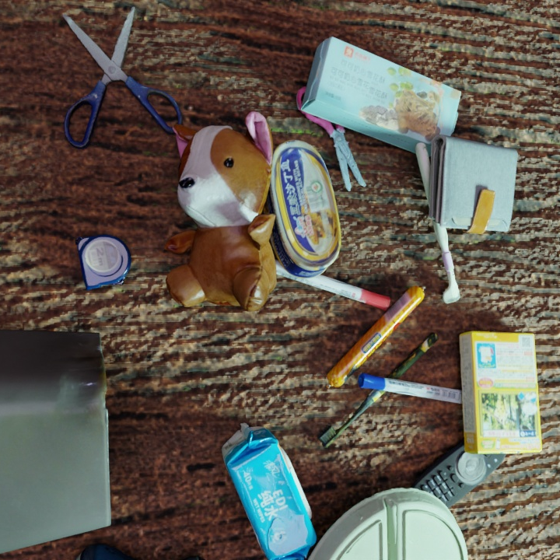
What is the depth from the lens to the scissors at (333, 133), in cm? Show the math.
Opposite edges: (302, 87), (362, 187)
Physical span across the view ≈ 13.5 cm
Span in pixels = √((362 − 302)² + (187 − 87)²) = 117 px
Focal length ≈ 710 px
Depth = focal length × physical span ÷ span in pixels = 710 × 13.5 ÷ 117 = 81.9 cm
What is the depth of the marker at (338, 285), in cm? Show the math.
Opposite edges: (275, 268), (390, 305)
Physical span across the view ≈ 13.7 cm
Span in pixels = √((390 − 275)² + (305 − 268)²) = 121 px
Depth = focal length × physical span ÷ span in pixels = 710 × 13.7 ÷ 121 = 80.4 cm
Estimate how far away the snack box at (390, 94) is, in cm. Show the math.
Opposite edges: (310, 71), (455, 127)
Physical span across the view ≈ 17.6 cm
Span in pixels = √((455 − 310)² + (127 − 71)²) = 155 px
Depth = focal length × physical span ÷ span in pixels = 710 × 17.6 ÷ 155 = 80.6 cm
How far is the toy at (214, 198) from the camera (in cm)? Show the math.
Opposite edges: (252, 111), (257, 310)
Physical span across the view ≈ 20.5 cm
Span in pixels = √((257 − 252)² + (310 − 111)²) = 199 px
Depth = focal length × physical span ÷ span in pixels = 710 × 20.5 ÷ 199 = 73.1 cm
